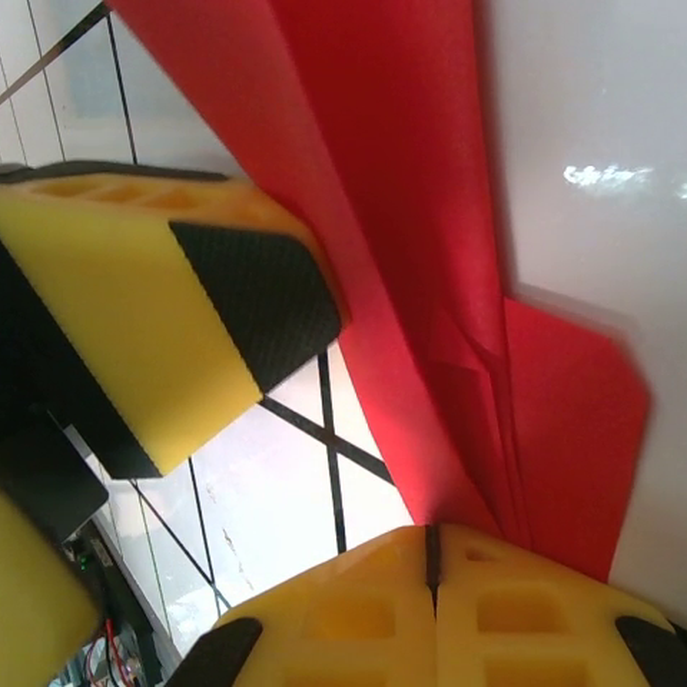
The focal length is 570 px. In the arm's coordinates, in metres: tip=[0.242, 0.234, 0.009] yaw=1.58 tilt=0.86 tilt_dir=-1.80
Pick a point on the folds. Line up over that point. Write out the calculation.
Folds: at (382, 173)
Where the gripper would land: (453, 548)
Offset right in the image ≈ -0.002 m
Offset up in the image ≈ 0.060 m
Image right, in the arm's axes = (cos(yaw), sin(yaw)) = (cos(1.58), sin(1.58)) = (-0.009, 1.000)
Image up, in the arm's axes = (-sin(yaw), cos(yaw)) = (-1.000, -0.009)
Move = offset right · image right + offset up · image up = -0.002 · (-0.009, 1.000) + 0.060 · (-1.000, -0.009) = (-0.060, -0.003) m
Goal = tip + move = (0.242, 0.234) + (-0.060, -0.003) = (0.182, 0.231) m
Distance to move = √((-0.060)² + (-0.003)²) = 0.060 m
Lined up to begin with (within 0.02 m)? 0.060 ≥ 0.02, so no
